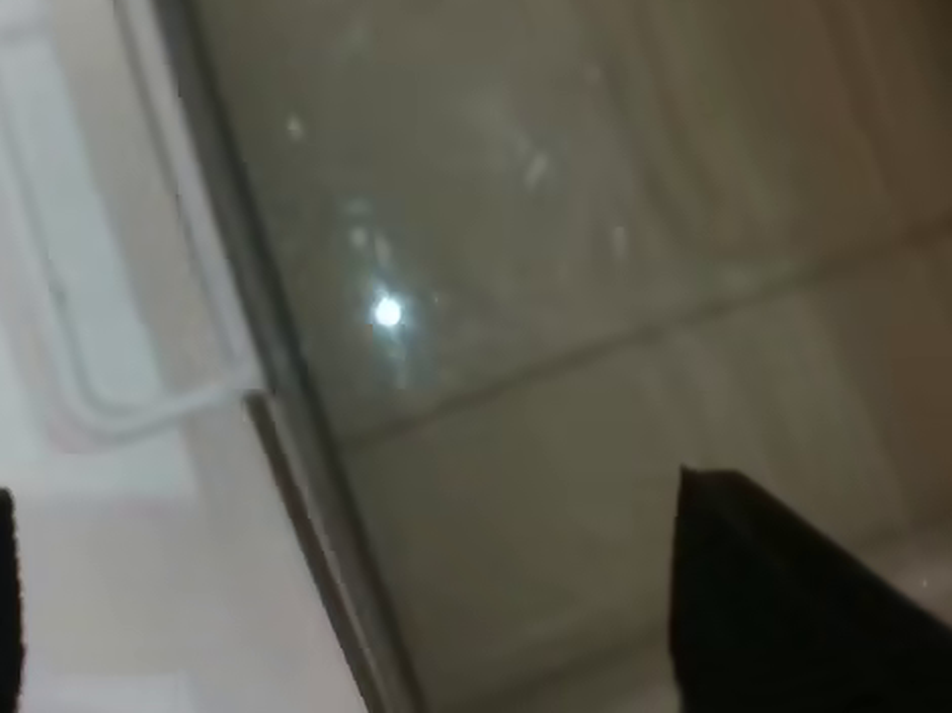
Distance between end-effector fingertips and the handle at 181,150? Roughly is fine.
168 mm
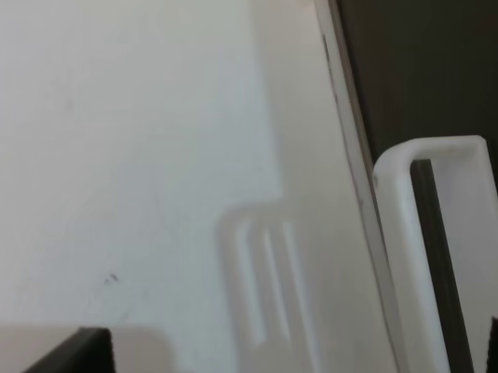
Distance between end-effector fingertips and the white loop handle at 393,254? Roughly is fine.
35 mm
